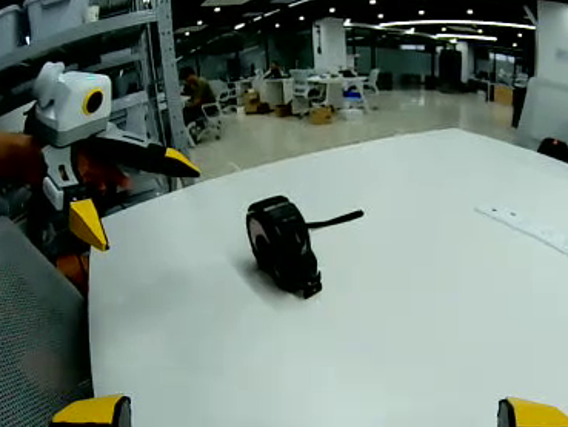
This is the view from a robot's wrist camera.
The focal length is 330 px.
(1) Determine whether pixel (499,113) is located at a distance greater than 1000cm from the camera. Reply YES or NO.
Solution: NO
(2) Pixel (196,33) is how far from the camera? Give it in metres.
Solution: approx. 5.512m
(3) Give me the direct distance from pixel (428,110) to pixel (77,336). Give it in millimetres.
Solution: approx. 5139mm
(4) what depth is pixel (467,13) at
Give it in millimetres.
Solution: approx. 4402mm
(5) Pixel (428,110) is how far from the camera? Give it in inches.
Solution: approx. 176.6in
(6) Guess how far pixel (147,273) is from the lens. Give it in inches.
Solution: approx. 15.8in
